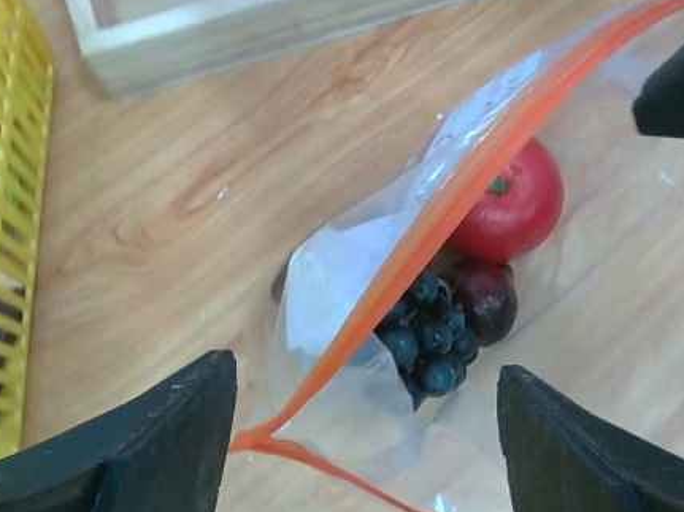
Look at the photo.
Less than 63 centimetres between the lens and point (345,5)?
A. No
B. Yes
B. Yes
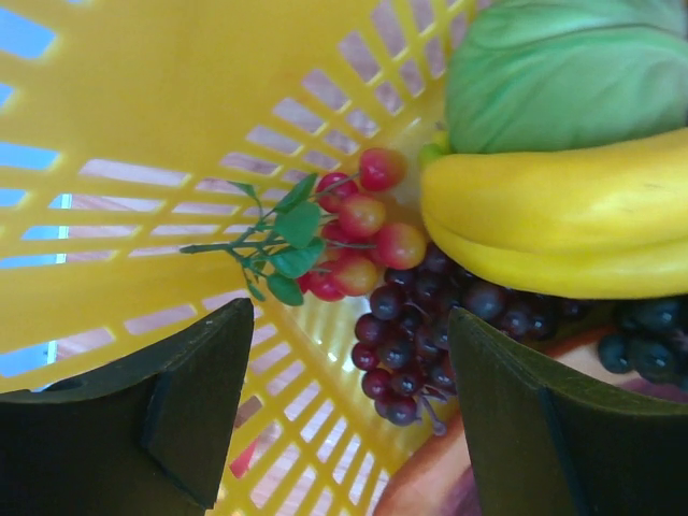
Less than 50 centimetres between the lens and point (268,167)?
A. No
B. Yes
B. Yes
